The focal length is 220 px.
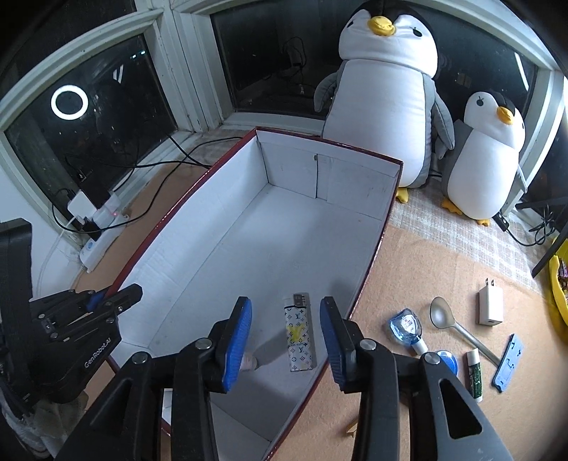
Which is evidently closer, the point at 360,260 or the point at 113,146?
the point at 360,260

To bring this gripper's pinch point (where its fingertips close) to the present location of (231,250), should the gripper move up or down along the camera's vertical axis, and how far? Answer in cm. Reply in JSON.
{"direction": "up", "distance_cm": 3.2}

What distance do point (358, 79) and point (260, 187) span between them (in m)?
0.215

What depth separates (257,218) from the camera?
0.306m

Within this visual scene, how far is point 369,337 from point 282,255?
14.1cm

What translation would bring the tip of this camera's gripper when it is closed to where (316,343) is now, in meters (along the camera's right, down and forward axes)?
(0.032, 0.064, 0.081)

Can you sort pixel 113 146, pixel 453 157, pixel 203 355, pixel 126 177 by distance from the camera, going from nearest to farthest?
pixel 203 355 → pixel 453 157 → pixel 113 146 → pixel 126 177

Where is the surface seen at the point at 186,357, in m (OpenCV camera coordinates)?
(-0.036, 0.041, 0.067)

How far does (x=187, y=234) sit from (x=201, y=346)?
0.594 feet

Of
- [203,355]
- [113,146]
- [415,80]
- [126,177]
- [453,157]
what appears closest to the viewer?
[203,355]

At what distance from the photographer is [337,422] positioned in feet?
0.535

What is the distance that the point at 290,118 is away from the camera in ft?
1.408

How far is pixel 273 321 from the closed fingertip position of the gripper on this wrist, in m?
0.110

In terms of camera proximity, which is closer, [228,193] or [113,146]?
[228,193]

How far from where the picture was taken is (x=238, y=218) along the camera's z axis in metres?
0.308

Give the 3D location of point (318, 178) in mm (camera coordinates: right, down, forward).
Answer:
(46, -91, 284)

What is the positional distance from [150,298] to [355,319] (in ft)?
0.747

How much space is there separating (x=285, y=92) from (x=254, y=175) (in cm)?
47.6

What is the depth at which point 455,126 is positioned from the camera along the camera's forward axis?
0.691ft

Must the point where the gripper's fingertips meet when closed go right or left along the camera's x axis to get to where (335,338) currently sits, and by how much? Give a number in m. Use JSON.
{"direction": "right", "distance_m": 0.020}

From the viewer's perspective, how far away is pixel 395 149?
23.9 cm

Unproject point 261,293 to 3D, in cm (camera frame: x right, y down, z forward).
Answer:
(-2.7, 5.4, 24.7)

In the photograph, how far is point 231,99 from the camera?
0.454m

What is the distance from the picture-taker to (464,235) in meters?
0.257

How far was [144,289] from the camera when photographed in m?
0.194

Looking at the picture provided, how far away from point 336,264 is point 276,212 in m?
0.114

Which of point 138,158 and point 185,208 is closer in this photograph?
point 185,208
